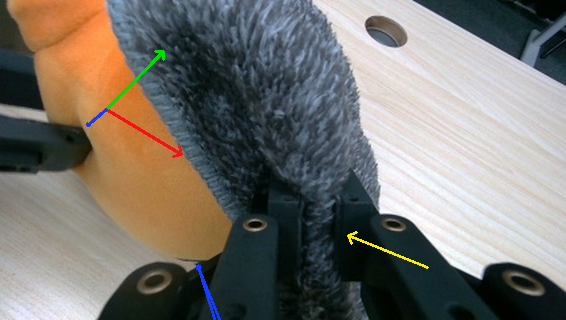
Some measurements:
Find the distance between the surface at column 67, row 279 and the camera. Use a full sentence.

The distance between the lens and the surface at column 67, row 279 is 15.6 centimeters.

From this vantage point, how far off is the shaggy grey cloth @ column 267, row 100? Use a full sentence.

The camera is separated from the shaggy grey cloth @ column 267, row 100 by 7.1 centimeters.

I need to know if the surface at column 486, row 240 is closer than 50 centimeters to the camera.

Yes

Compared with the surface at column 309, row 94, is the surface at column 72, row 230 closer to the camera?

No

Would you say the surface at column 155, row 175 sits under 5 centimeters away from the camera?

No

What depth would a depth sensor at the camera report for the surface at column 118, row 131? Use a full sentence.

Seen from the camera, the surface at column 118, row 131 lies at a depth of 10.7 centimeters.

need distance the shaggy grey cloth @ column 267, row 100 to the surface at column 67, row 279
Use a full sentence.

Between the shaggy grey cloth @ column 267, row 100 and the surface at column 67, row 279, the distance is 16.1 centimeters.

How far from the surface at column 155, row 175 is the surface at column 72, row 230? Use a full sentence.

The Euclidean distance from the surface at column 72, row 230 to the surface at column 155, row 175 measures 9.9 centimeters.

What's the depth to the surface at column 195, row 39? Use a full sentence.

The surface at column 195, row 39 appears at a camera distance of 7.1 centimeters.

